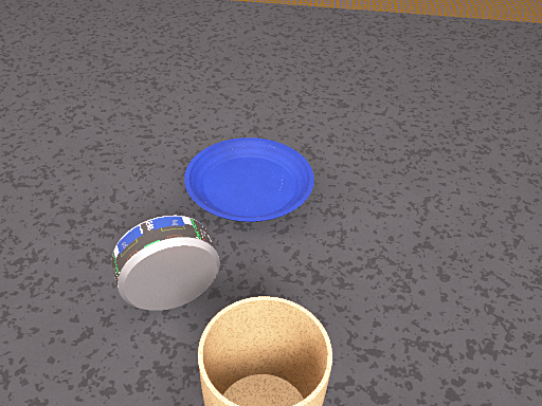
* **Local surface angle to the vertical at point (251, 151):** 56 degrees
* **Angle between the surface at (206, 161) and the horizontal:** 40 degrees
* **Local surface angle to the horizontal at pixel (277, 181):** 0 degrees
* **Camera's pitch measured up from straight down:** 47 degrees
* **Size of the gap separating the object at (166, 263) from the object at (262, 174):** 2.2 inches
